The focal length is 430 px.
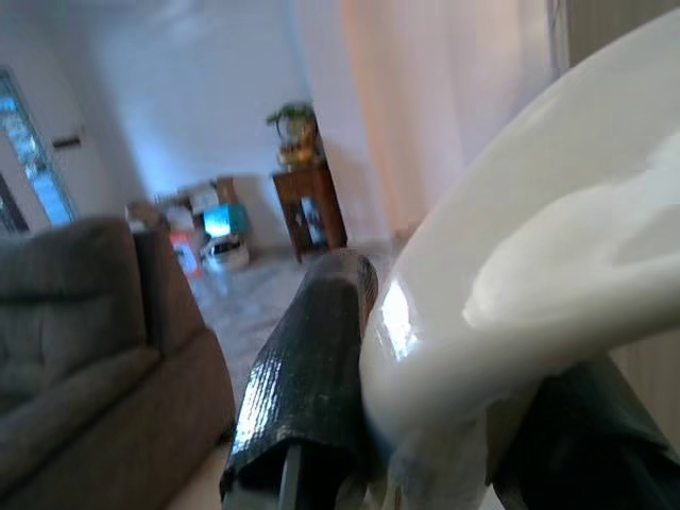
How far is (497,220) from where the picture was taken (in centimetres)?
6.2

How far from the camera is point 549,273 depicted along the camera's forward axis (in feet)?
0.181

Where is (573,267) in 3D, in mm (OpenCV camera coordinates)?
(29, 2, 54)

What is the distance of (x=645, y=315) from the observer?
0.162ft

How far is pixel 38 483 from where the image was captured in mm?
948

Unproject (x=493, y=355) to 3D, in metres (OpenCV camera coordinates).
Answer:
(0.020, 0.014, 0.057)

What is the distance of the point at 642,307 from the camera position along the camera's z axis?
49 millimetres

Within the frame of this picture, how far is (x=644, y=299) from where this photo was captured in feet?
0.160

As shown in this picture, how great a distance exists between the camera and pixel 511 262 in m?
0.059

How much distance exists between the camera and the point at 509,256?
5.9 centimetres

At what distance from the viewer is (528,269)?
2.25 inches

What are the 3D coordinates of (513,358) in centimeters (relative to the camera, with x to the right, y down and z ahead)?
(2.3, 1.4, 5.7)

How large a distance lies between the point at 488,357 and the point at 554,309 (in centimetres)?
1.1
